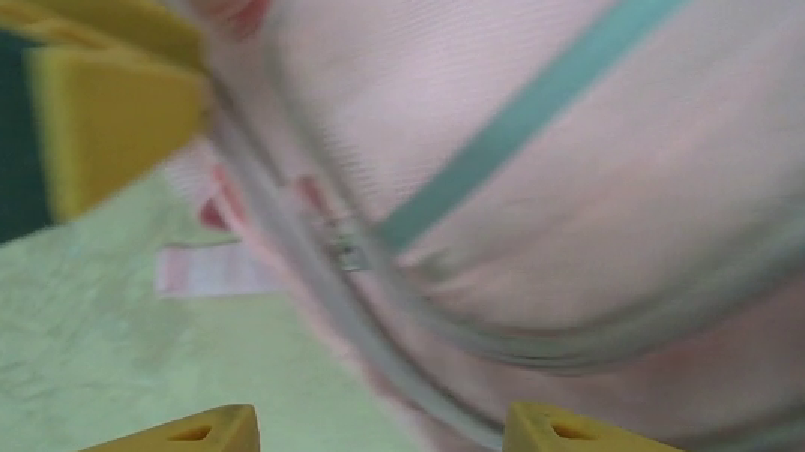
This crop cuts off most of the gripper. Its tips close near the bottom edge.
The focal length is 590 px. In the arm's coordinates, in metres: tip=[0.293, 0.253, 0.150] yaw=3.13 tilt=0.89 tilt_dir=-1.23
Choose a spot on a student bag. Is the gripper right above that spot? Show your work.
Student bag: pixel (578, 89)
Going straight down, the gripper lands at: (531, 432)
Gap right in the image ≈ 0.034 m
Gap up in the image ≈ 0.074 m
Image right, in the arm's axes = (cos(yaw), sin(yaw)) = (cos(3.13), sin(3.13)) = (-1.000, 0.012)
Image up, in the arm's axes = (-sin(yaw), cos(yaw)) = (-0.012, -1.000)
Move = gap right * image right + gap up * image up = 0.034 * (-1.000, 0.012) + 0.074 * (-0.012, -1.000) = (-0.035, -0.074) m
New position = tip + move = (0.293, 0.253) + (-0.035, -0.074) = (0.258, 0.179) m
Length of the move = sqrt((-0.035)^2 + (-0.074)^2) = 0.082 m
Lined up (within 0.02 m)? 0.082 >= 0.02, so no
